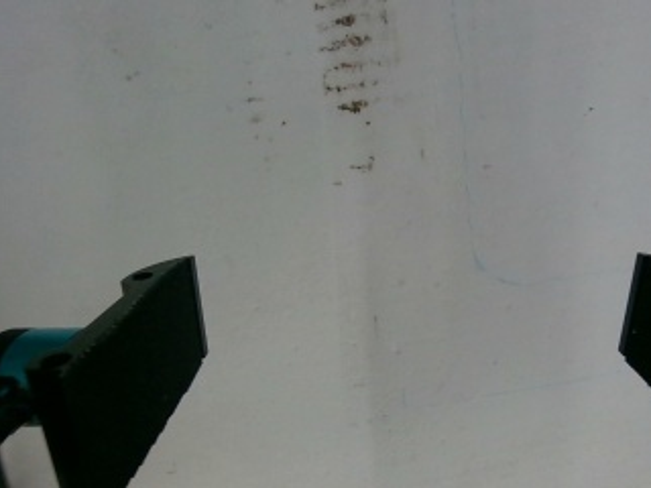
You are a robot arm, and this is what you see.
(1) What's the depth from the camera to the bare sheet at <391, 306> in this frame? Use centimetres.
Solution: The depth is 27.0 cm.
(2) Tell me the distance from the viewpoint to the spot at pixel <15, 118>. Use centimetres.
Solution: Somewhere near 25.0 cm.
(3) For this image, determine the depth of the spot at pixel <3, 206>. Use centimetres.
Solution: 25.8 cm or so.
